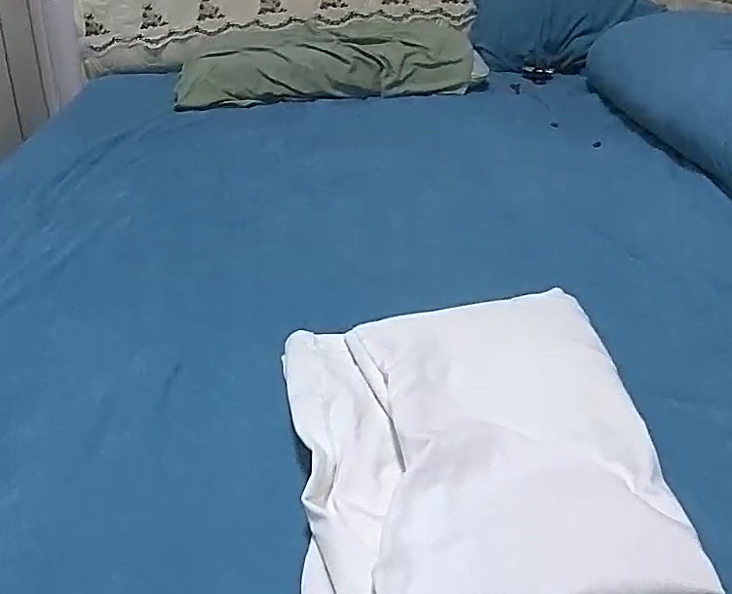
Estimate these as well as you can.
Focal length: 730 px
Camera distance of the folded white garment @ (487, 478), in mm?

413 mm.

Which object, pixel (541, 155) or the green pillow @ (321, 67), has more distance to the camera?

The green pillow @ (321, 67).

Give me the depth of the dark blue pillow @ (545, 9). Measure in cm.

168.2 cm.

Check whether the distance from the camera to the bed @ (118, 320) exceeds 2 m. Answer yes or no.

No.

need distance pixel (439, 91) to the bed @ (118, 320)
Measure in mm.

1053 mm.

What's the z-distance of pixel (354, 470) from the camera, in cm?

42.9 cm.

